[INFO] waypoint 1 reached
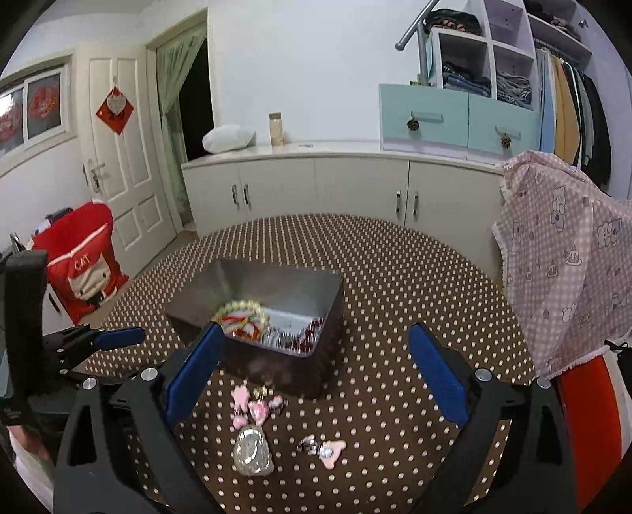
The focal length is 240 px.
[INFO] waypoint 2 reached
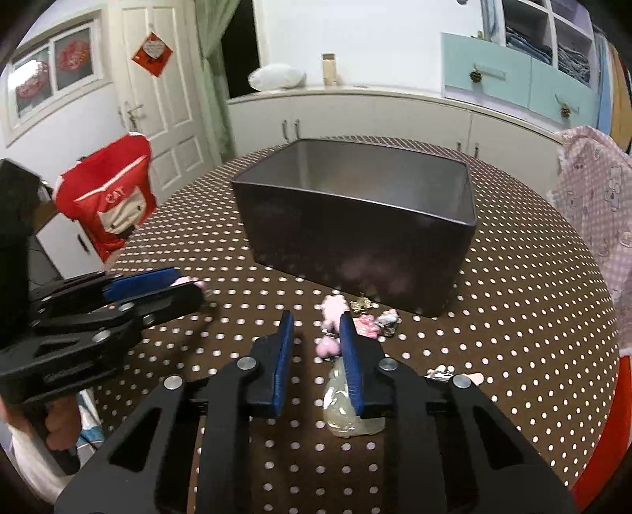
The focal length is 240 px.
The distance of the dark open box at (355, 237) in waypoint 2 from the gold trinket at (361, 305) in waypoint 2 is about 4.5 cm.
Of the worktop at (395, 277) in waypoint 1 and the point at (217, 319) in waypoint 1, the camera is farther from the worktop at (395, 277) in waypoint 1.
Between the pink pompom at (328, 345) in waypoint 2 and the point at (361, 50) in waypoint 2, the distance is 147.0 cm.
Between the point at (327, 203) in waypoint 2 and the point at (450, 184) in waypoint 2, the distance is 11.1 cm.
